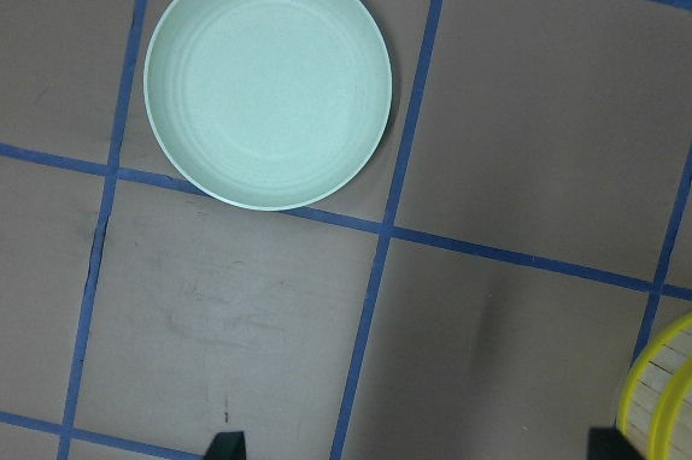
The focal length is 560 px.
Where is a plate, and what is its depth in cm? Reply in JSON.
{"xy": [268, 83], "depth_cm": 47.2}
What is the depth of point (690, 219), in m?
0.48
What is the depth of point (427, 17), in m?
0.47
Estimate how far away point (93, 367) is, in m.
0.50
